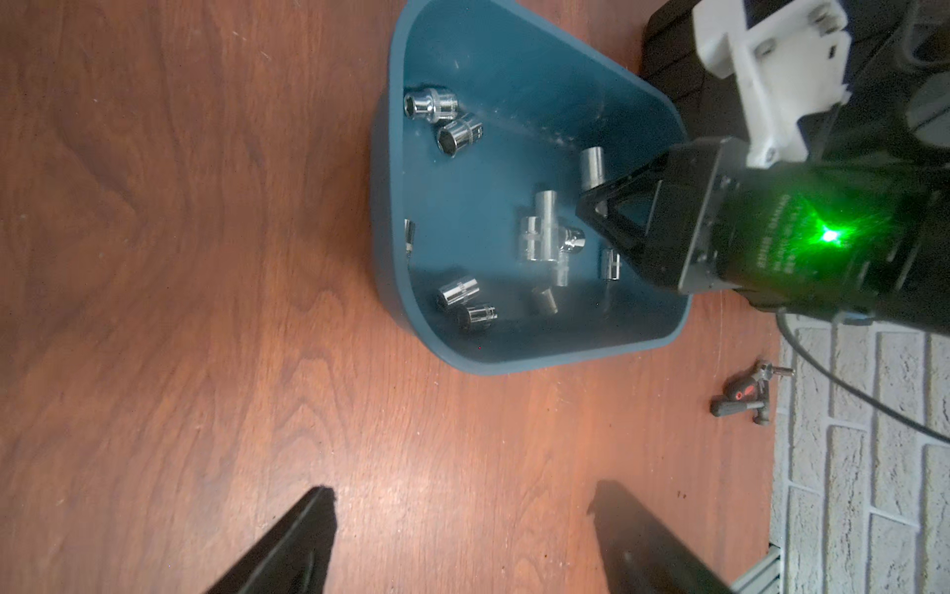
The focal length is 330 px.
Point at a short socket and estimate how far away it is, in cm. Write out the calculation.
Location: (456, 293)
Edges: (437, 301), (477, 284)
Span in pixels = √((477 - 437)² + (301 - 284)²) = 43 px
Real span ≈ 2.8 cm
Depth = focal length × real span / span in pixels = 330 × 2.8 / 43 = 21.5 cm
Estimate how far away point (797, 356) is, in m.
0.584
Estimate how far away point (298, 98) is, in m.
0.169
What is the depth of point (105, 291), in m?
0.133
